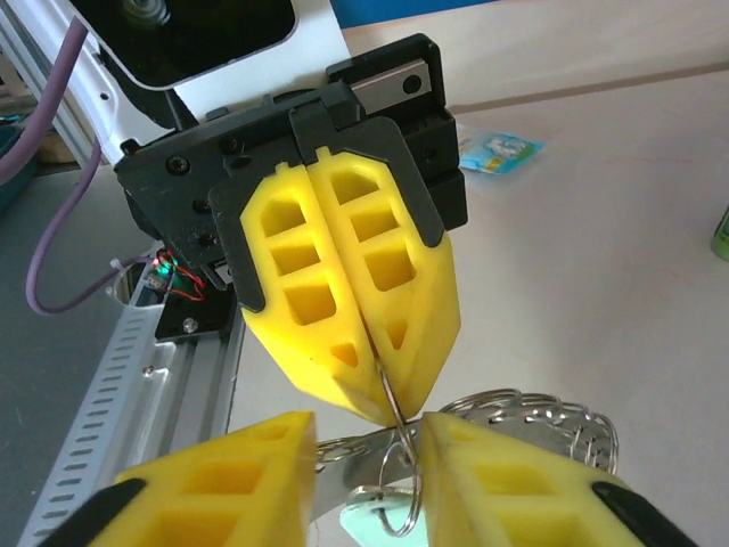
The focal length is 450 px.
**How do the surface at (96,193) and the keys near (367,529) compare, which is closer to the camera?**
keys near (367,529)

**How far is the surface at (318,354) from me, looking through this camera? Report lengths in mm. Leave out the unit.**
95

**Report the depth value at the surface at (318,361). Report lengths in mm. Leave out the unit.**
95

